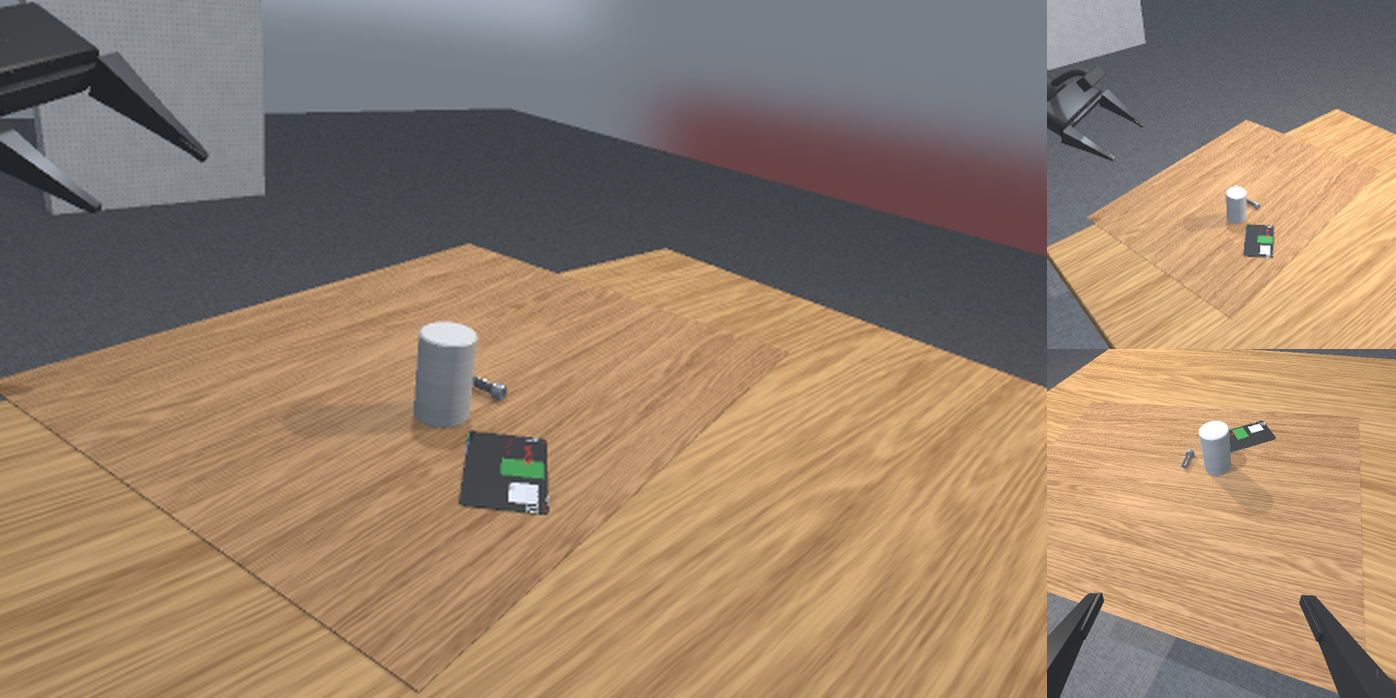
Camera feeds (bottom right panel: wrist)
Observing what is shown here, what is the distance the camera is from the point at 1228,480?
1.117 ft

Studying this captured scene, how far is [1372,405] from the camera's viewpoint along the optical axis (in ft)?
1.342

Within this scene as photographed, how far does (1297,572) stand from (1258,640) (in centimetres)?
8.0

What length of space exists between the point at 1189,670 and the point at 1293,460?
77.4 cm

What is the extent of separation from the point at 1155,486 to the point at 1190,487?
5.4 cm

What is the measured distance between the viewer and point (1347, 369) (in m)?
0.479

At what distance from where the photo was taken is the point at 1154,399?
19.06 inches

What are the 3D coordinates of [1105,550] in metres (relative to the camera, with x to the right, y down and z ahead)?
(-0.147, 0.034, 0.290)

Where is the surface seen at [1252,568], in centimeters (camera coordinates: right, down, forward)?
(3.3, 4.9, 26.5)

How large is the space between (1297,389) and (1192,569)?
1.301ft

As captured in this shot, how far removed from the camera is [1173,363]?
0.567 meters

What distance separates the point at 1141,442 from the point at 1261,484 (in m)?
0.224

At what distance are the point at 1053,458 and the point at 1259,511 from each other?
37.2 centimetres

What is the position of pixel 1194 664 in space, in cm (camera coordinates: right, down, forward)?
(-9.3, 48.5, 81.2)

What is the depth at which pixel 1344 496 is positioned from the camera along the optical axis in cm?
31.0

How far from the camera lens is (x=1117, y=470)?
1.218 feet

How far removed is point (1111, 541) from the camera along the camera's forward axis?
29.7cm

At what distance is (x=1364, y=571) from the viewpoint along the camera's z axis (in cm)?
25.7

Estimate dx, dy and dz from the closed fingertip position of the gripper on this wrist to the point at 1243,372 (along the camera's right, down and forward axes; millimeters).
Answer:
(57, -362, 386)
